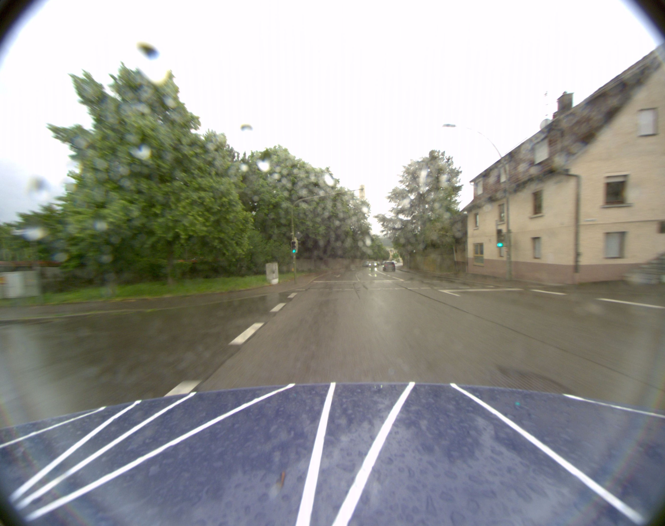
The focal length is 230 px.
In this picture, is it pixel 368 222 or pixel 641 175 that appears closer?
pixel 641 175

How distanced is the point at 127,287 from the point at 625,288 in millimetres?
23240

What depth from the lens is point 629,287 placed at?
10.0 m

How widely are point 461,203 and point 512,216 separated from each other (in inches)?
675

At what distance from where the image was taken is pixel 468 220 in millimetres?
22454

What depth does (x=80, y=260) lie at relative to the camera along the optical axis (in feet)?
40.3

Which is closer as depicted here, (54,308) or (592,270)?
(54,308)

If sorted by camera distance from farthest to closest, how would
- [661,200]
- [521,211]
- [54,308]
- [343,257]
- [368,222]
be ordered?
[368,222]
[343,257]
[521,211]
[661,200]
[54,308]

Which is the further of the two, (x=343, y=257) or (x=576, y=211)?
(x=343, y=257)

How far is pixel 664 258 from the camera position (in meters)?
9.36

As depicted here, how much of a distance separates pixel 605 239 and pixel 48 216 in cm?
2585

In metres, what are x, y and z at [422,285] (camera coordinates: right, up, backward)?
(6.20, -1.36, -16.33)

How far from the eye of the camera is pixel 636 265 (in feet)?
34.2

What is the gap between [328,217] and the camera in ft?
112

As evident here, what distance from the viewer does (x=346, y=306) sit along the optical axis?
8.95 meters

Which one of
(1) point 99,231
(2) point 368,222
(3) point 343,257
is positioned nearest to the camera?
(1) point 99,231

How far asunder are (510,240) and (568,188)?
13.0 feet

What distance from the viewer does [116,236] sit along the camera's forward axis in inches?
350

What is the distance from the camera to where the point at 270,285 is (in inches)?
603

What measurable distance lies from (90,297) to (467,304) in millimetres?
15166

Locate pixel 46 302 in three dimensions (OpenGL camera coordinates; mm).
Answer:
(-11264, -1433, -9151)

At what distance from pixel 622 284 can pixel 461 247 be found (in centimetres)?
1578

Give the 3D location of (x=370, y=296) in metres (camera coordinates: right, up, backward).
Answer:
(1.80, -1.50, -11.59)
